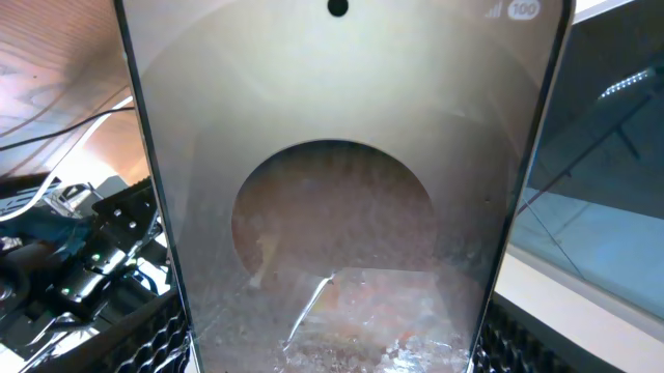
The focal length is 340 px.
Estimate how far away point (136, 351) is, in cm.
6.8
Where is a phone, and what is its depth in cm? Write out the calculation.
Pixel: (332, 155)
Opposite edges: (155, 186), (521, 186)
Size in pixels = 521 - 155 = 366 px
Actual size ≈ 8.2 cm
Distance from the camera = focal length × actual size / size in pixels = 340 × 8.2 / 366 = 7.6 cm
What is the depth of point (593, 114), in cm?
165.5
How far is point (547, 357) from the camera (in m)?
0.062
